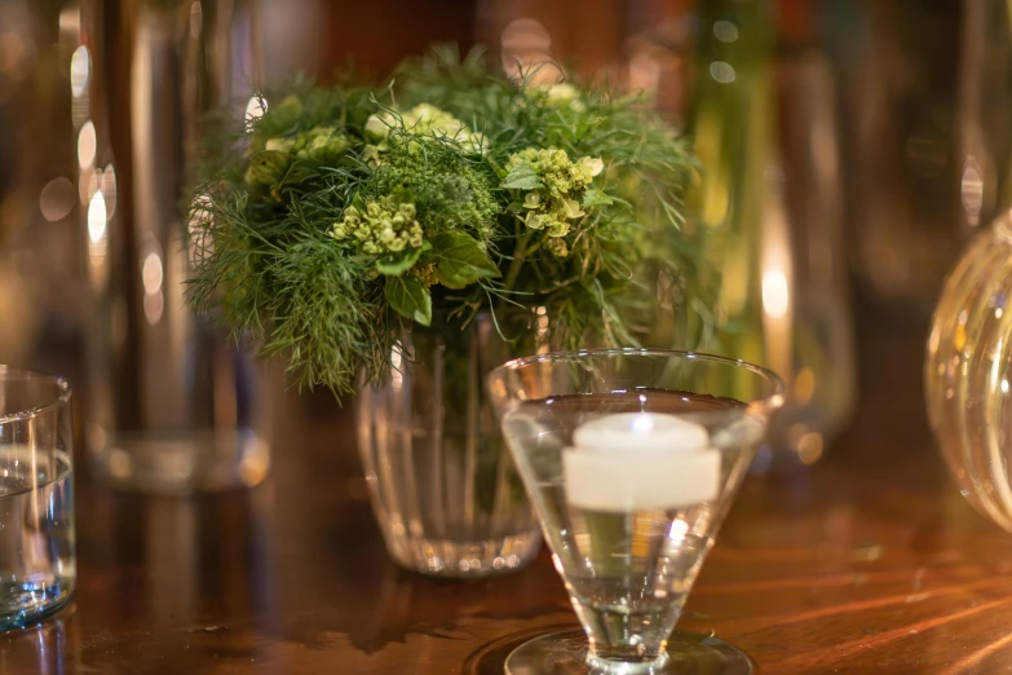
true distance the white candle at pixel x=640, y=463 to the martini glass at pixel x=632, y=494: 10 millimetres
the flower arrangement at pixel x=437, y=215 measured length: 165 millimetres
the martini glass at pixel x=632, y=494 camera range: 536 millimetres
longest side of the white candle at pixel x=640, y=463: 47 millimetres
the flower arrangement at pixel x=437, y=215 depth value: 573 millimetres
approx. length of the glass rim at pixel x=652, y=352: 90 millimetres
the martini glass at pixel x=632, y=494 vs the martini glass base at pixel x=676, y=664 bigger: the martini glass
